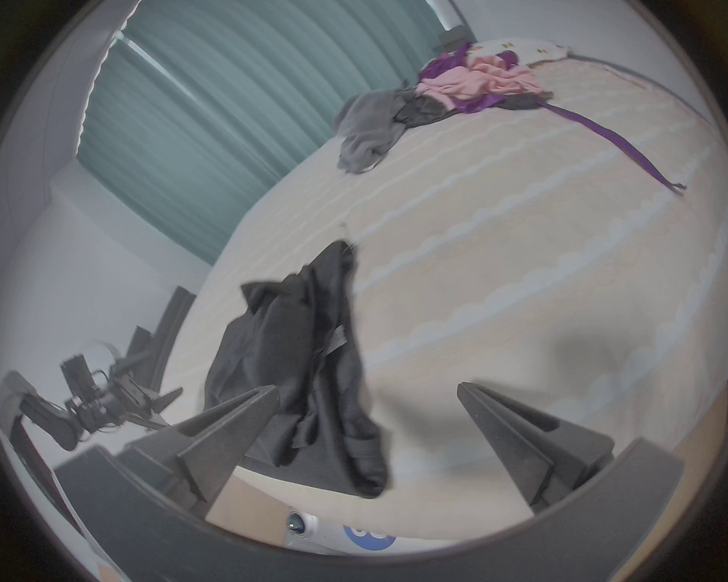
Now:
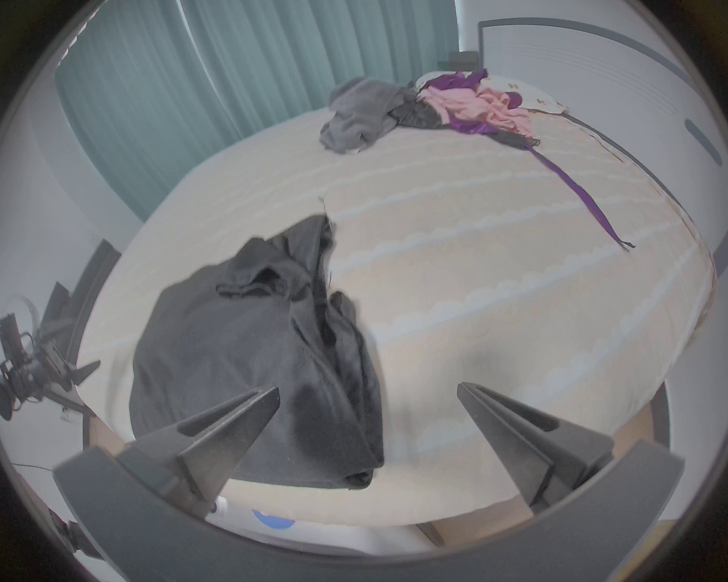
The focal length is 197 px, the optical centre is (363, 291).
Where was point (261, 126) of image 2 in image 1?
[294, 163]
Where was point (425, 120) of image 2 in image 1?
[430, 113]
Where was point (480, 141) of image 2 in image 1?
[490, 115]
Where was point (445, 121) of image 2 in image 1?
[450, 106]
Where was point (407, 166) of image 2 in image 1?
[418, 168]
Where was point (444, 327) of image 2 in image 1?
[463, 336]
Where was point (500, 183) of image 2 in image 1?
[517, 155]
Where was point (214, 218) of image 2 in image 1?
[263, 258]
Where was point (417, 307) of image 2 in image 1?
[433, 317]
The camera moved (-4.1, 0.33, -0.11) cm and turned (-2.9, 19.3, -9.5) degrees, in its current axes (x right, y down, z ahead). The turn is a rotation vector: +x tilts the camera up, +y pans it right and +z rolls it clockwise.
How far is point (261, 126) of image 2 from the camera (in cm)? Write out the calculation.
Match in image 1: (294, 163)
Lens distortion: too large to triangulate
Depth ≈ 106.6 cm
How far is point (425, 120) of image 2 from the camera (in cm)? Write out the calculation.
Match in image 1: (430, 113)
Lens distortion: too large to triangulate
Depth ≈ 33.9 cm
